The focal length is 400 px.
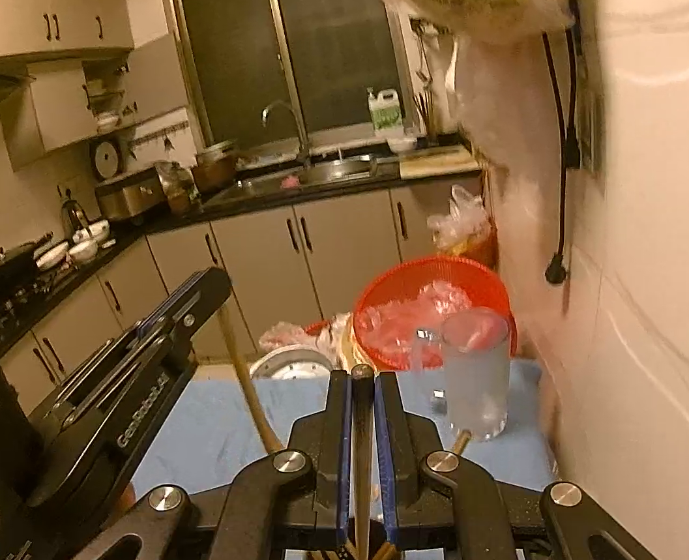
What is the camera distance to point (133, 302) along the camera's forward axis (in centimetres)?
150.1

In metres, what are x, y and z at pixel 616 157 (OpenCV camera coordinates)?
(0.296, -0.134, 0.349)

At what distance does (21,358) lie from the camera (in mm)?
914

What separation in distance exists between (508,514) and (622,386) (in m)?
0.456

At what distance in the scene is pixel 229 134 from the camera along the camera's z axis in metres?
1.997

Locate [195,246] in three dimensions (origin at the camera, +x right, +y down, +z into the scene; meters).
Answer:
(-0.628, -0.139, 1.602)

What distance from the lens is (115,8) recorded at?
149.1 centimetres

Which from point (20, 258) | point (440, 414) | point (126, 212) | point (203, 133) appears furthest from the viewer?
point (203, 133)

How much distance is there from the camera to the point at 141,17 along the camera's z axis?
161.8 centimetres

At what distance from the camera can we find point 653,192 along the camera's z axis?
28.8 cm

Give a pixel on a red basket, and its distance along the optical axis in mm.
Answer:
[429,310], 780 mm

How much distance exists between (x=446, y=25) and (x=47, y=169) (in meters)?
1.977

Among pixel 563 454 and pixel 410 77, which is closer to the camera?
pixel 563 454

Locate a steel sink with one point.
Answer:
[338, 168]

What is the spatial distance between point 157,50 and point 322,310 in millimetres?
1619

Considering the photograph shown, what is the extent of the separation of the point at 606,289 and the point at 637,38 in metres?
0.307

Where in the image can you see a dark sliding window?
[293, 43]

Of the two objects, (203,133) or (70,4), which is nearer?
(70,4)

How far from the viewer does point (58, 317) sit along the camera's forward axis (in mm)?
1095

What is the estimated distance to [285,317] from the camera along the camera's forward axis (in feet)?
5.622
